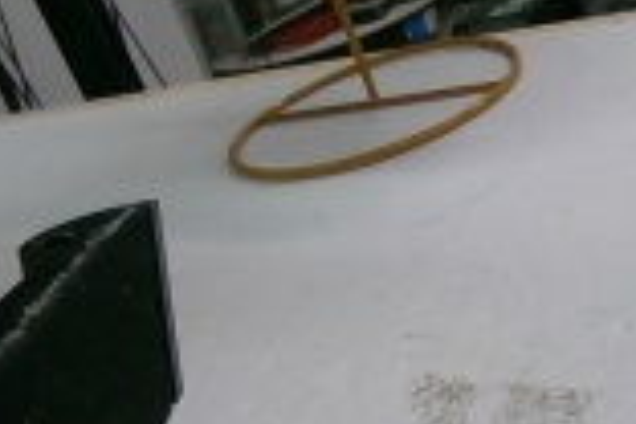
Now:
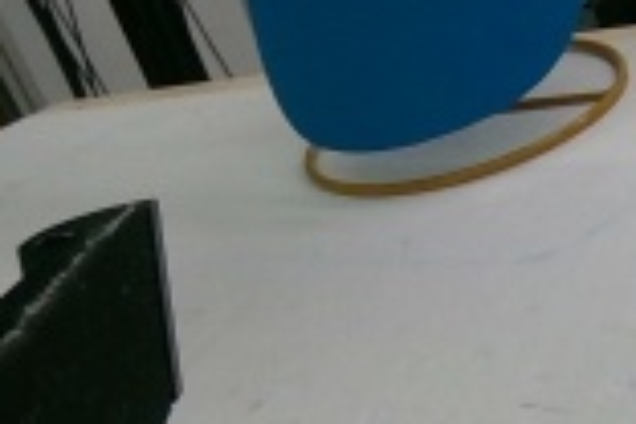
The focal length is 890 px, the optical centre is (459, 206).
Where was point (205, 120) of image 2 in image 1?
[140, 125]
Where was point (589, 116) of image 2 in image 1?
[483, 102]
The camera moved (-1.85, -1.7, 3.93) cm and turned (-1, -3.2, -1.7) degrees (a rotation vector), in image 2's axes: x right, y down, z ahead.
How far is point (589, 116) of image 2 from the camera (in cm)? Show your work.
Match in image 1: (483, 102)
Lens distortion: small
With the camera's turn undone = (483, 102) rotated by (1, 3.2, 1.7) degrees = (536, 87)
Parallax in x = 536 - 589 = -53 px
Pixels from centre = 536 - 459 = 77 px
Depth = (focal length · move right - pixels from centre · move ahead) / parallax = (890 · (-1.85) - 77 · 3.93) / (-53) = (-1646.5 - 302.61) / (-53) = -1949.11 / (-53) = 36.8 cm
